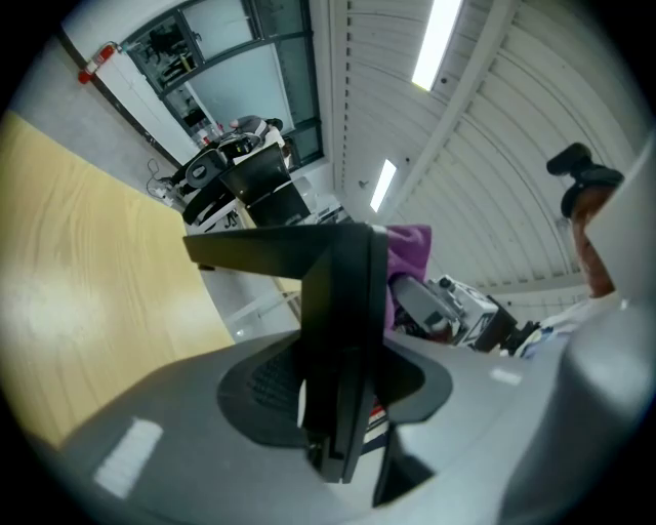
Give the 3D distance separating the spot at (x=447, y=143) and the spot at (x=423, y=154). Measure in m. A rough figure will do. Approx. 0.3 m.
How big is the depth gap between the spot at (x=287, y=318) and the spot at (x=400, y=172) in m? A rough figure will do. Approx. 0.5 m.
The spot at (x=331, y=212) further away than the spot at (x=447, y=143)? Yes.
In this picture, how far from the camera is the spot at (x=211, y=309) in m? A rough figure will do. Approx. 0.3 m.
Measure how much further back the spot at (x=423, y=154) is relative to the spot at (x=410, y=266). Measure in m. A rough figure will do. Approx. 1.2 m.
